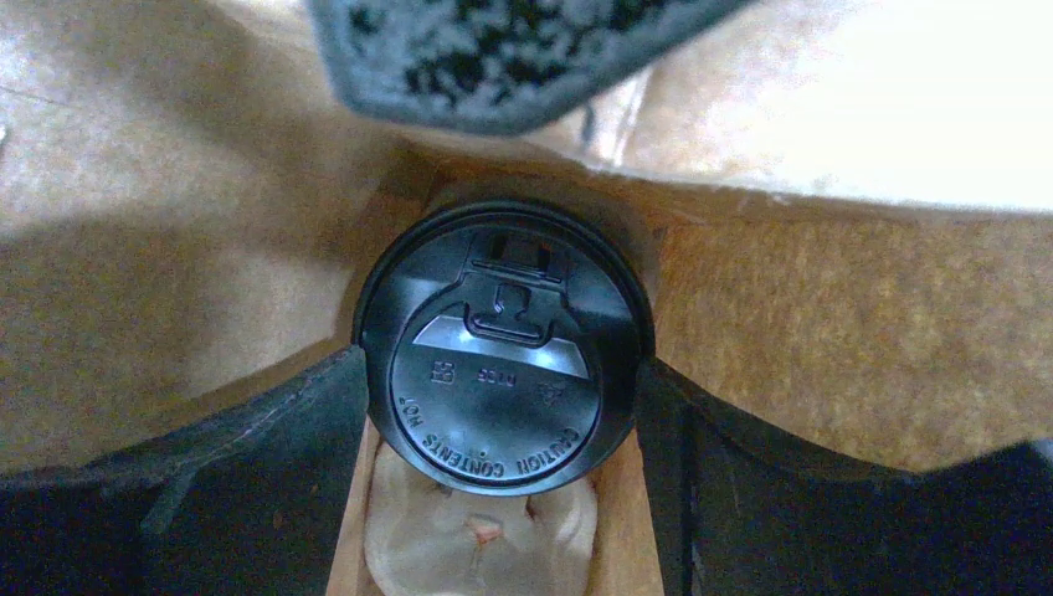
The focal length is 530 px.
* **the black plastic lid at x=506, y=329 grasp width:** 7.8 centimetres
